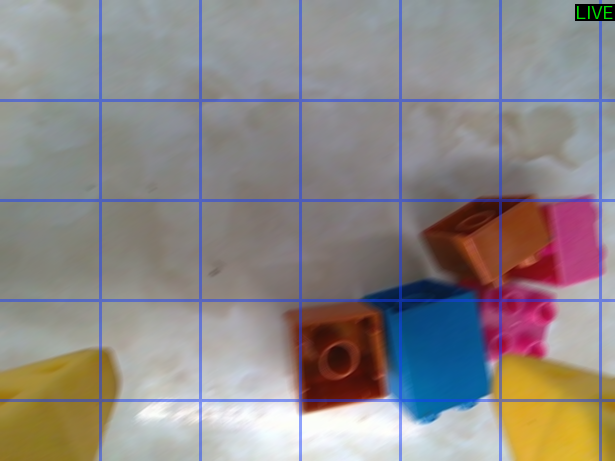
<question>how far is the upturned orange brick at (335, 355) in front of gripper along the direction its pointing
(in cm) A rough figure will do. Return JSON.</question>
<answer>{"result_cm": 4}</answer>
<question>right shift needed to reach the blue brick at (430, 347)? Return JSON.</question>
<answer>{"result": true}</answer>
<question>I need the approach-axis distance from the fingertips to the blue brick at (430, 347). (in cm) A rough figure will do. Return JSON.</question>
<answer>{"result_cm": 3}</answer>
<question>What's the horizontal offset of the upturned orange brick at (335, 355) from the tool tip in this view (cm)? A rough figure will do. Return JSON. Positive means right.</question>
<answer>{"right_cm": 1}</answer>
